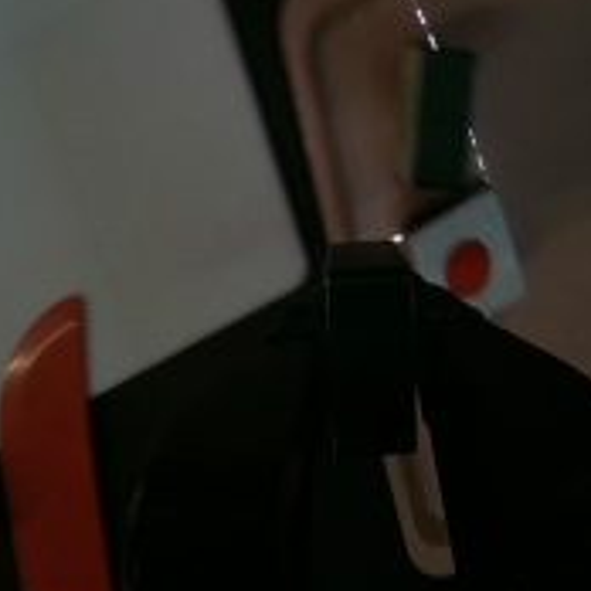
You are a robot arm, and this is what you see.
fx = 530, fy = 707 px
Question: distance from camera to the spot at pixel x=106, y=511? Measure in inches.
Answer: Approx. 9.9 in.

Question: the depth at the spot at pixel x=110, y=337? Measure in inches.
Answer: Approx. 9.1 in.

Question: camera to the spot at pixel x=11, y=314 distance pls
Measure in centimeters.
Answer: Approx. 23.0 cm.

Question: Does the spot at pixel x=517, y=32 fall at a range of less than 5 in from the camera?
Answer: No.

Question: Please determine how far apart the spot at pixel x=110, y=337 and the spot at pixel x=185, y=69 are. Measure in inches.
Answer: Approx. 3.5 in.

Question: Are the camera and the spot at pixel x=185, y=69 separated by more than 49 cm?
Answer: No.

